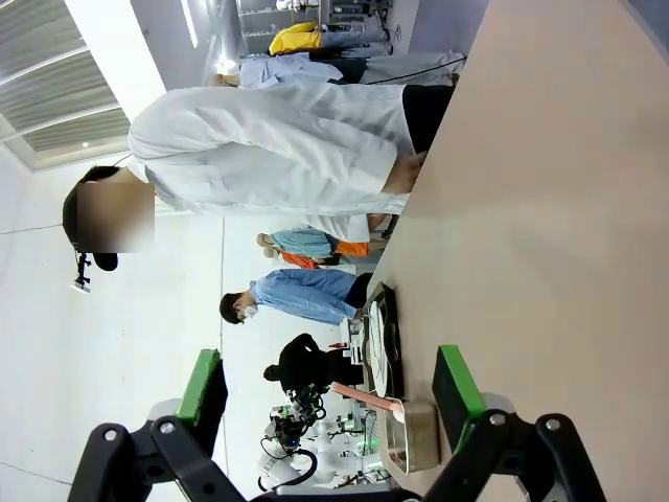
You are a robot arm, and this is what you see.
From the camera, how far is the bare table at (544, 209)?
The distance from the camera to the bare table at (544, 209) is 0.27 m.

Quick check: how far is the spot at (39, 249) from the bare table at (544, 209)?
The actual distance between the spot at (39, 249) and the bare table at (544, 209) is close to 6.08 m.

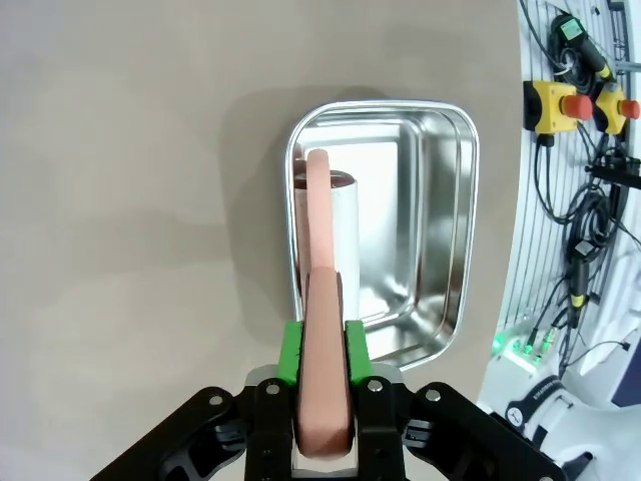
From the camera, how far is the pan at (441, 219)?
The distance from the camera to the pan at (441, 219) is 0.26 m.

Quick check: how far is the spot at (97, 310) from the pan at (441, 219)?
The actual distance between the spot at (97, 310) and the pan at (441, 219) is close to 0.25 m.

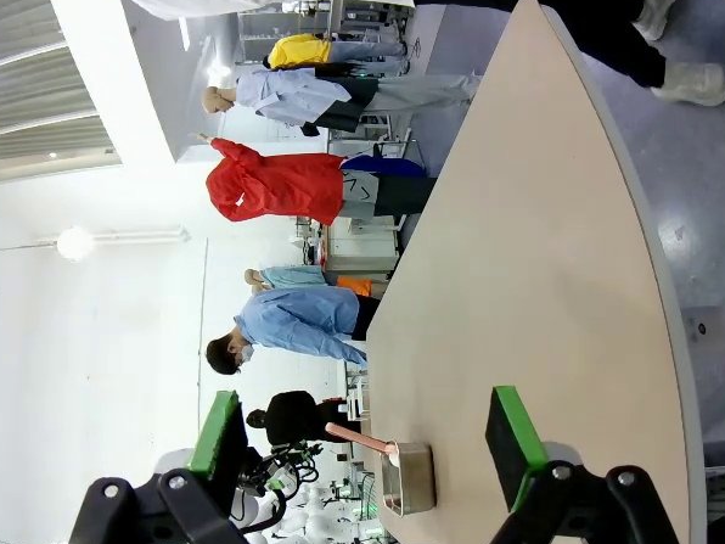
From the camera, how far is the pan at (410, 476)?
The distance from the camera to the pan at (410, 476) is 0.62 m.

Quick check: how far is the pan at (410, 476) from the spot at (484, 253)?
The actual distance between the pan at (410, 476) and the spot at (484, 253) is close to 0.37 m.

